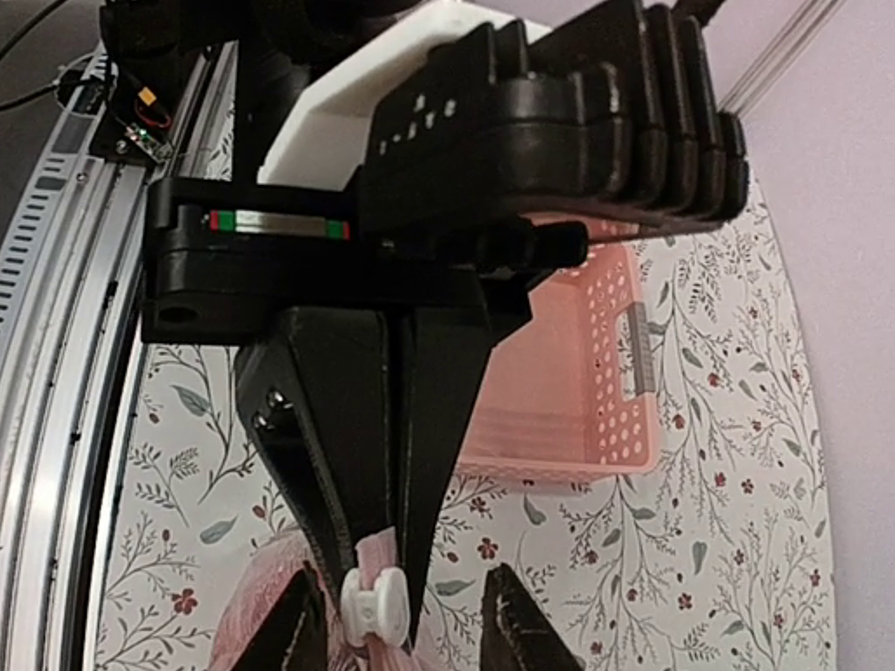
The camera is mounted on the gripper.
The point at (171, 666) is 0mm above the table.
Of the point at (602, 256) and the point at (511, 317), the point at (602, 256) is lower.
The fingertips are 333mm off the table.
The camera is 436mm above the table.
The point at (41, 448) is 0mm above the table.
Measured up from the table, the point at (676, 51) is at 408mm.
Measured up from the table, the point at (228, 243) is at 338mm.
